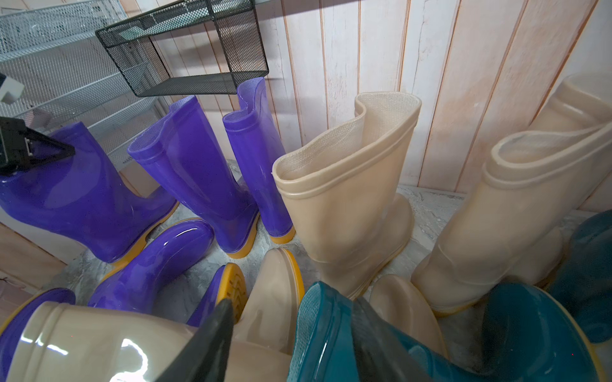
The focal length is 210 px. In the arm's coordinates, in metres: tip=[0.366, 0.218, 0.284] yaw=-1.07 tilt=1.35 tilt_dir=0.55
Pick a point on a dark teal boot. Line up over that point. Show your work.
Dark teal boot: at (331, 350)
Going straight down, the gripper lands at: (321, 366)
Offset right in the picture ≈ 0.008 m
Offset up in the picture ≈ 0.008 m
Picture right, in the arm's axes = (cos(yaw), sin(yaw)) = (cos(-1.07), sin(-1.07)) = (0.480, -0.877)
Picture up, in the arm's axes = (-sin(yaw), cos(yaw)) = (0.877, 0.480)
Move = offset right × picture right + offset up × picture up = 0.008 × (0.480, -0.877) + 0.008 × (0.877, 0.480) = (0.011, -0.003) m
Goal = tip + move = (0.366, 0.218) + (0.011, -0.003) = (0.377, 0.215) m
Length of the move = √(0.011² + (-0.003)²) = 0.011 m
Lined up already (within 0.02 m)? 0.011 < 0.02, so yes
